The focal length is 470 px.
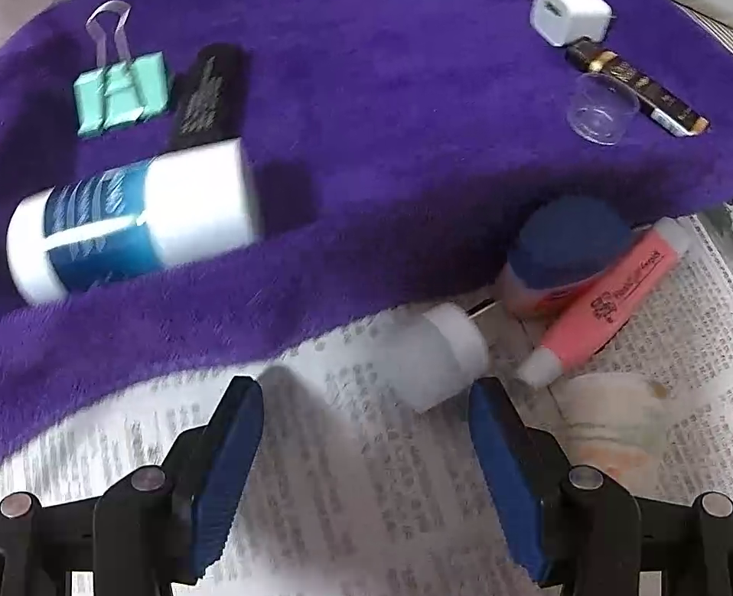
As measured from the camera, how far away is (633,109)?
0.580 ft

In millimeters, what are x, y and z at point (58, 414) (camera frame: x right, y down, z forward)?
(-94, 37, 119)

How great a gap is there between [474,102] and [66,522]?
0.190 metres

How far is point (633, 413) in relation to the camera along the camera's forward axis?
100mm

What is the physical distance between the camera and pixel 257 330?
0.398 feet

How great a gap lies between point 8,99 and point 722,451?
0.975ft

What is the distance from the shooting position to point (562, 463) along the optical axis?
0.271ft

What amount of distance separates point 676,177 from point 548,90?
7.5 cm

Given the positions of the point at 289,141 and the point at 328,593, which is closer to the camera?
the point at 328,593

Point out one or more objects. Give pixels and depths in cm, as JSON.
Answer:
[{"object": "small white bottle", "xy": [446, 349], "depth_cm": 11.5}, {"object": "pink highlighter", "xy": [603, 303], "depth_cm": 12.7}, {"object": "white-and-blue tube", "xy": [136, 219], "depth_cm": 11.1}, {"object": "purple towel", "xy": [373, 81], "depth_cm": 18.1}, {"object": "blue-capped jar", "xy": [565, 249], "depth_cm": 11.1}]

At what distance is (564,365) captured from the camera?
121 mm

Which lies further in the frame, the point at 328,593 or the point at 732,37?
the point at 732,37

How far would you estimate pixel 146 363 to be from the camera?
4.70 inches

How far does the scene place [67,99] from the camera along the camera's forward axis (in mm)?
169

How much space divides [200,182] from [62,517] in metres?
0.086

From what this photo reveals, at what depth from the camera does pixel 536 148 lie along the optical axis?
6.48 inches

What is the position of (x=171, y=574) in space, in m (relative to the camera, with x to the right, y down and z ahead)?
(-0.032, 0.047, 0.064)
